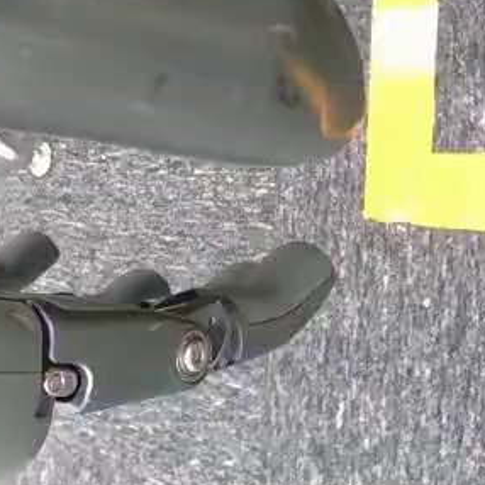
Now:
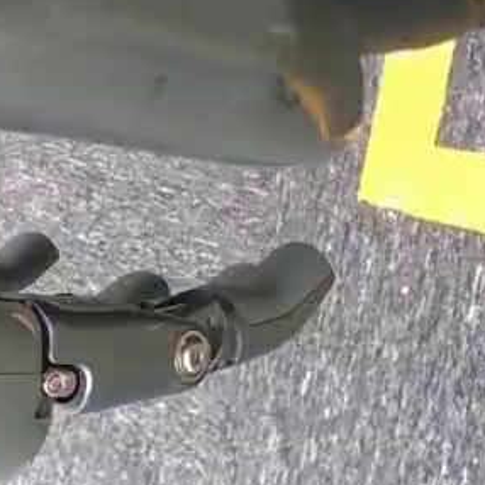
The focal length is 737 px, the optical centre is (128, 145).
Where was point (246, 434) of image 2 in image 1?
[286, 479]
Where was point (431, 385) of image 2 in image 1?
[470, 397]
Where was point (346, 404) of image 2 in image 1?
[385, 430]
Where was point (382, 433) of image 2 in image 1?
[427, 456]
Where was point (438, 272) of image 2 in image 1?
[457, 279]
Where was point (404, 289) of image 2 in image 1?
[425, 301]
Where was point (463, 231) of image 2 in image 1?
[476, 233]
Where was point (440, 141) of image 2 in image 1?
[437, 148]
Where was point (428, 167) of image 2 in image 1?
[429, 175]
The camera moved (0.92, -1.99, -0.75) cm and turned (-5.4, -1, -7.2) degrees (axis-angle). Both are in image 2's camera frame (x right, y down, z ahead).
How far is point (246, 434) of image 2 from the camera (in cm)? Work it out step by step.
In image 1: (286, 479)
Lens distortion: small
Without the rotation = (286, 479) rotated by (5.4, 1, 7.2) degrees = (256, 417)
Shift in y = 417 - 434 = -17 px
Pixels from centre = 417 - 145 = 272 px
Depth = (focal length * move down - pixels from centre * move ahead) / shift = (737 * (-1.99) - 272 * (-0.75)) / (-17) = (-1466.63 - (-204)) / (-17) = -1262.63 / (-17) = 74.3 cm
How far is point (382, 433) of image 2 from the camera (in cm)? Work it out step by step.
In image 1: (427, 456)
Lens distortion: small
Without the rotation = (427, 456) rotated by (5.4, 1, 7.2) degrees = (395, 413)
Shift in y = 413 - 433 = -20 px
Pixels from centre = 413 - 145 = 268 px
Depth = (focal length * move down - pixels from centre * move ahead) / shift = (737 * (-1.99) - 268 * (-0.75)) / (-20) = (-1466.63 - (-201)) / (-20) = -1265.63 / (-20) = 63.3 cm
